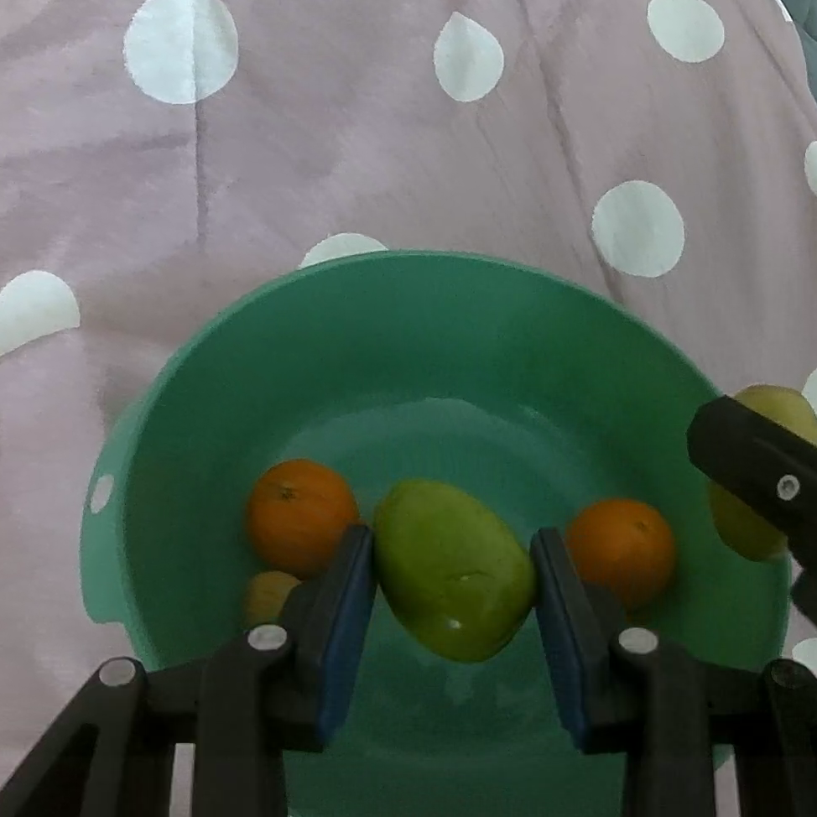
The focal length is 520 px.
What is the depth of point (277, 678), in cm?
6.9
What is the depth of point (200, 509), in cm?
15.3
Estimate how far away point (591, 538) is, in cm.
18.2
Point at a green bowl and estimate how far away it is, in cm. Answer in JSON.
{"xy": [502, 381], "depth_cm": 23.5}
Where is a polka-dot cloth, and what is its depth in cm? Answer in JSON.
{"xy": [64, 131], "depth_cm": 17.9}
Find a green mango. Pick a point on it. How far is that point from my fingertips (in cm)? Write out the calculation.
Where the fingertips would meet: pixel (458, 547), depth ~ 13.1 cm
Green mango: pixel (455, 574), depth ~ 10.2 cm
Forward = object depth - fingertip depth = 10.2 - 13.1 = -2.9 cm
Right of the fingertips ~ -0.1 cm
Down from the fingertips ~ -0.2 cm
Straight-line distance = sqrt(forward**2 + right**2 + down**2) = sqrt((-2.9)**2 + (-0.1)**2 + (-0.2)**2) = 2.9 cm
